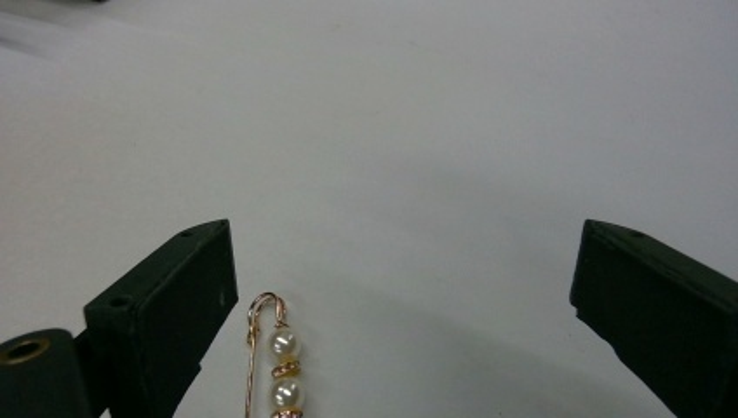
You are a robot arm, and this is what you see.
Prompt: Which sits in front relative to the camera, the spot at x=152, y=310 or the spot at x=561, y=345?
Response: spot at x=152, y=310

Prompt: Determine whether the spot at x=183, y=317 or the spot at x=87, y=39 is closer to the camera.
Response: spot at x=183, y=317

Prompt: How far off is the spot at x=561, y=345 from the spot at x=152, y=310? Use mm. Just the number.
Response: 128

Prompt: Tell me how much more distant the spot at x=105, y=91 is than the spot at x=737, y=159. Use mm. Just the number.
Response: 52

